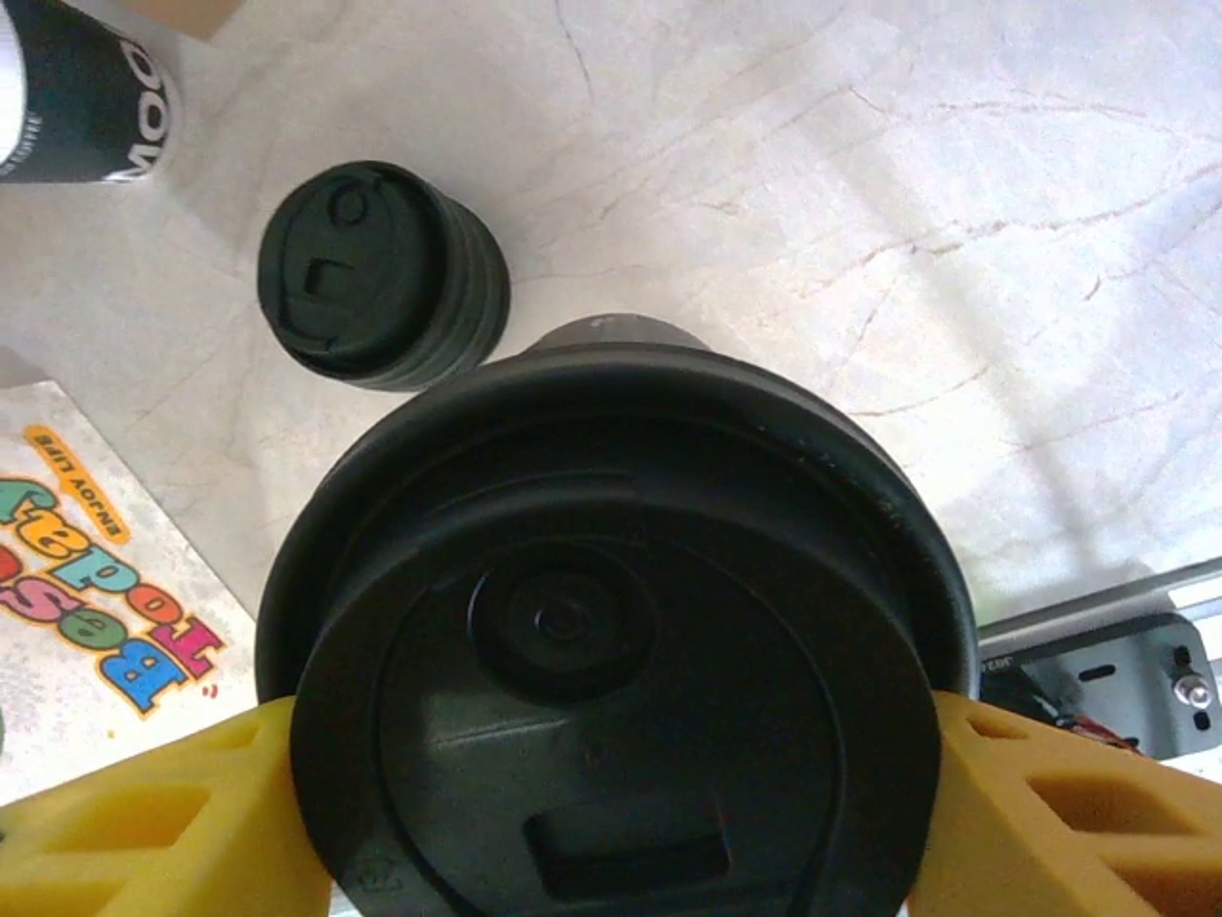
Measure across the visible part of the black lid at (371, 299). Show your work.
Physical size ≈ 8.3 cm
Edges: (323, 372), (441, 194)
Size in pixels = √((441 - 323)² + (372 - 194)²) = 214 px
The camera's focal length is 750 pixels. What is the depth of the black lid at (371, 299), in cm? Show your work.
Depth = focal length · physical size / size in pixels = 750 · 8.3 / 214 = 29.1 cm
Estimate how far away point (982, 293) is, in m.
0.314
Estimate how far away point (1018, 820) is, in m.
0.064
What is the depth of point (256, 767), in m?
0.074
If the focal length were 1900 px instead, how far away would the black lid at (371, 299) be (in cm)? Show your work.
Depth = focal length · physical size / size in pixels = 1900 · 8.3 / 214 = 73.7 cm
